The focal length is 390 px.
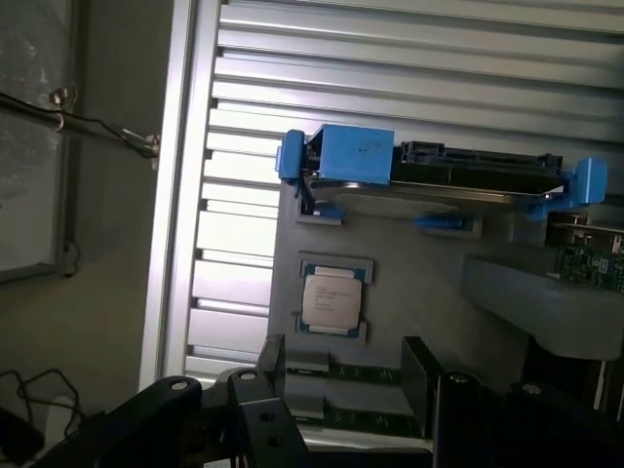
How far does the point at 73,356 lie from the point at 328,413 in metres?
1.165

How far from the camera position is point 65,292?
3.778ft

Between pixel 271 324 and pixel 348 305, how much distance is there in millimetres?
63

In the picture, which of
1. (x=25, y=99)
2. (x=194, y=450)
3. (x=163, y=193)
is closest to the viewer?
(x=194, y=450)

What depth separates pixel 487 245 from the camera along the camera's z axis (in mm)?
289

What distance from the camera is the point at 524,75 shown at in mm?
290

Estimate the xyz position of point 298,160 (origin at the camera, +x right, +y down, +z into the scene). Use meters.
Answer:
(-0.004, -0.028, 0.137)

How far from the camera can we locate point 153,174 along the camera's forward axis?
1.111 m

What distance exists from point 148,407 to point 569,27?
1.194ft

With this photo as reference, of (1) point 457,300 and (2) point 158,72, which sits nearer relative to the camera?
(1) point 457,300

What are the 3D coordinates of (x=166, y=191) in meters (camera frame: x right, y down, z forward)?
(-0.115, -0.037, 0.303)

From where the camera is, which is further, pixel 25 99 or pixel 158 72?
pixel 158 72

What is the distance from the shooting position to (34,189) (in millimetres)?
1002

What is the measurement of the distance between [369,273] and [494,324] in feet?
0.343

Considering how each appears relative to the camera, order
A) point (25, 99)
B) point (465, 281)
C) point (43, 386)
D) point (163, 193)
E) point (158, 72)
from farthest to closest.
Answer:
point (43, 386)
point (158, 72)
point (25, 99)
point (163, 193)
point (465, 281)

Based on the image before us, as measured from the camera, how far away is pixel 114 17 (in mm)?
1087

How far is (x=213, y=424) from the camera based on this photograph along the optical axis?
101mm

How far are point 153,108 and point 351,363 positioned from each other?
3.404 feet

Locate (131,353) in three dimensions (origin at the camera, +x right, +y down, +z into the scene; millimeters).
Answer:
(-542, 346, 1147)

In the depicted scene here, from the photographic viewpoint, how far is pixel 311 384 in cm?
29.9

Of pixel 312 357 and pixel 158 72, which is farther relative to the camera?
pixel 158 72

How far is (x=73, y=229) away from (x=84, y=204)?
8.3 cm

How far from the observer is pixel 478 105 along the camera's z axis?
293mm
